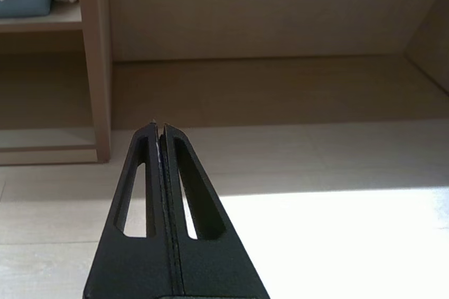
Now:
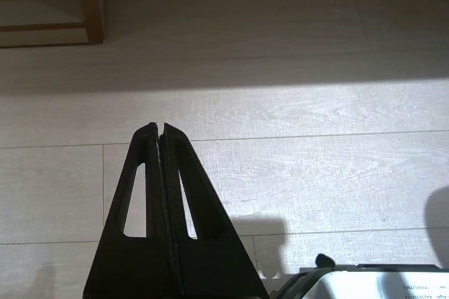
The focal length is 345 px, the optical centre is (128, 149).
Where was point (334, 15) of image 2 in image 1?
[292, 143]
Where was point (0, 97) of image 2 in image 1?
[21, 202]
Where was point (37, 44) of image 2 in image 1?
[56, 162]
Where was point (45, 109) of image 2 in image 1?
[58, 212]
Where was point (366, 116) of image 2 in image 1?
[332, 218]
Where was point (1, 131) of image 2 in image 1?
[19, 229]
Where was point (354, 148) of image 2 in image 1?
[327, 244]
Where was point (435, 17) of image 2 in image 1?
[370, 145]
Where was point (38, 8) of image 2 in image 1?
[60, 135]
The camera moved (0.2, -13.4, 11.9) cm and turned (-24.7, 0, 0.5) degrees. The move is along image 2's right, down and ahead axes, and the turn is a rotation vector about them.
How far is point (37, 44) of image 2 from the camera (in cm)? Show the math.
Same point in image 1: (56, 162)
Lens distortion: small
Without the rotation = (56, 162) rotated by (24.7, 0, -0.5) degrees = (50, 7)
Parallax in y = 7 - 44 = -37 px
Pixels from centre = 7 - 149 = -142 px
Depth = (focal length * move down - pixels from centre * move ahead) / parallax = (345 * (-13.4) - (-142) * 11.9) / (-37) = (-4623 - (-1689.8)) / (-37) = -2933.2 / (-37) = 79.3 cm
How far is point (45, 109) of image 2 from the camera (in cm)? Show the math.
Same point in image 1: (58, 212)
Lens distortion: small
Without the rotation = (58, 212) rotated by (24.7, 0, -0.5) degrees = (57, 61)
Parallax in y = 61 - 109 = -48 px
Pixels from centre = 61 - 149 = -88 px
Depth = (focal length * move down - pixels from centre * move ahead) / parallax = (345 * (-13.4) - (-88) * 11.9) / (-48) = (-4623 - (-1047.2)) / (-48) = -3575.8 / (-48) = 74.5 cm
